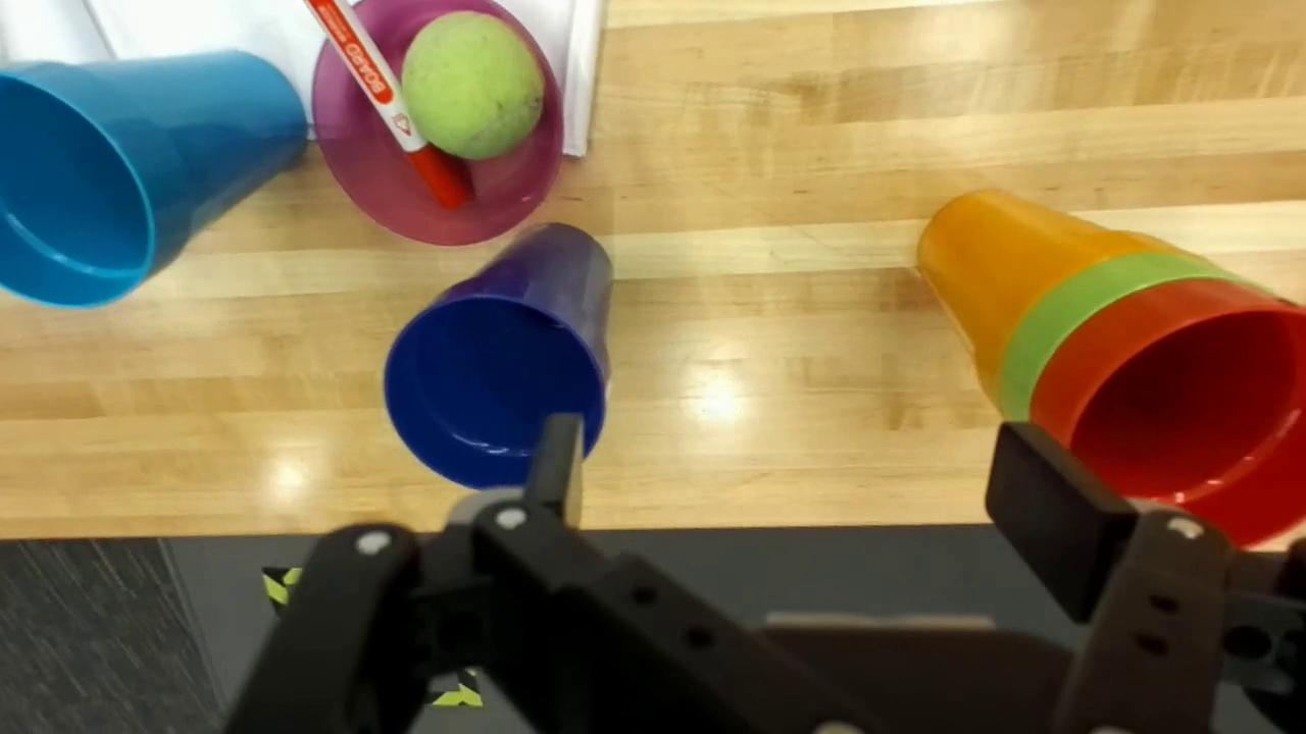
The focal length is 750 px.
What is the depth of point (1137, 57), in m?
0.36
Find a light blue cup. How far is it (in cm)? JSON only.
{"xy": [143, 141], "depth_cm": 27.0}
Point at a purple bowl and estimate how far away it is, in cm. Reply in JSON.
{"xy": [514, 176], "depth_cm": 39.5}
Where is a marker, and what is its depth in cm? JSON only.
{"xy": [437, 166], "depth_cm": 37.3}
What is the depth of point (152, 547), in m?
1.71
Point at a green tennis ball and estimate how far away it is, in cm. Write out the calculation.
Position in the image: (473, 77)
Endpoints: (423, 134), (520, 37)
Span in pixels = √((520 - 423)² + (134 - 37)²) = 137 px
Physical span ≈ 6.1 cm
Depth = focal length · physical span / span in pixels = 750 · 6.1 / 137 = 33.4 cm
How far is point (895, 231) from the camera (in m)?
0.40
